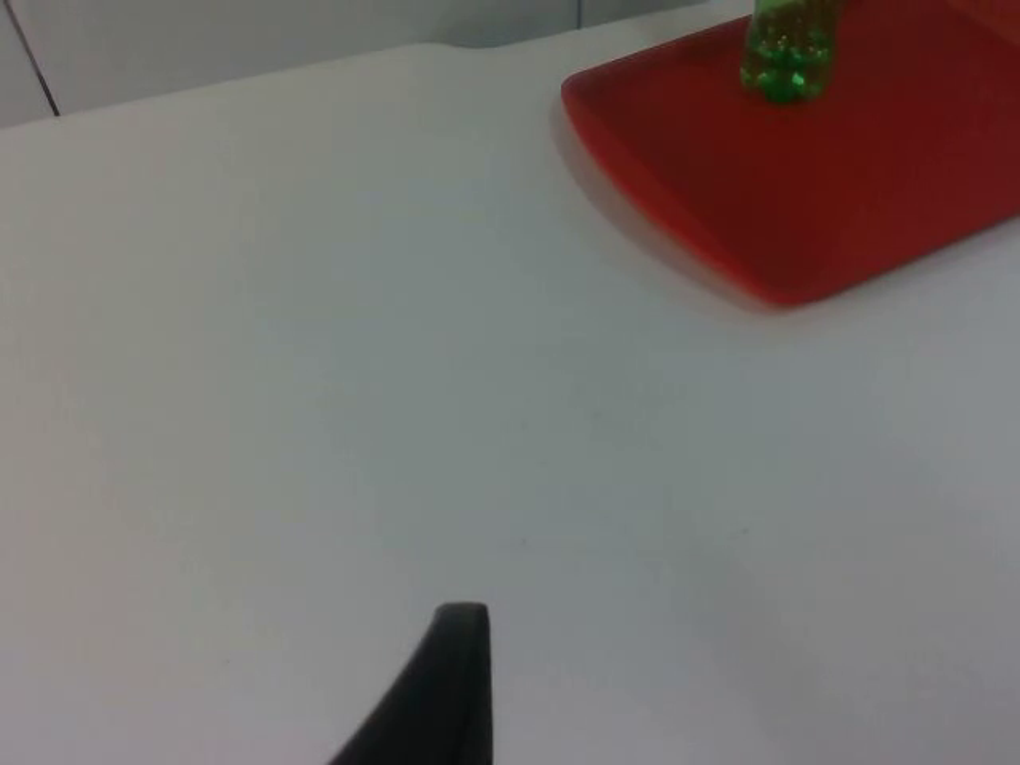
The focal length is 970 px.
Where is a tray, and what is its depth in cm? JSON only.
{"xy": [813, 198], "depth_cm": 60.8}
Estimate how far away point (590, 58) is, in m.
0.72
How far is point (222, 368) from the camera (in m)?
0.53
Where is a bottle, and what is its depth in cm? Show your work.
Location: (791, 35)
Edges: (746, 43), (834, 55)
Size in the image = sqrt((834 - 746)^2 + (55 - 43)^2) = 89 px
True size ≈ 5.8 cm
Distance from the camera = focal length * true size / size in the image = 970 * 5.8 / 89 = 63.2 cm
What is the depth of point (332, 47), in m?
0.72
